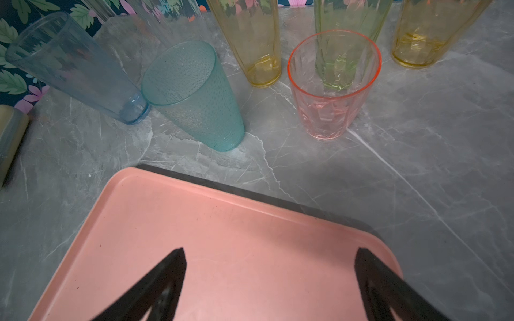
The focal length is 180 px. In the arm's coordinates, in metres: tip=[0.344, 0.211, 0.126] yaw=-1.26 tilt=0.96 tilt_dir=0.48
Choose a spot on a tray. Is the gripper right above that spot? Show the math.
Tray: pixel (270, 259)
Spot straight below the gripper: (290, 256)
Gap right in the image ≈ -0.021 m
Gap up in the image ≈ -0.002 m
Image right, in the arm's axes = (cos(yaw), sin(yaw)) = (cos(-1.26), sin(-1.26)) = (0.306, -0.952)
Image up, in the arm's axes = (-sin(yaw), cos(yaw)) = (0.952, 0.306)
Move = gap right · image right + gap up · image up = -0.021 · (0.306, -0.952) + (-0.002) · (0.952, 0.306) = (-0.008, 0.019) m
Target = tip + move = (0.344, 0.211) + (-0.008, 0.019) = (0.336, 0.230) m
Distance to move = √((-0.008)² + 0.019²) = 0.021 m
Lined up (within 0.02 m)? 0.021 ≥ 0.02, so no
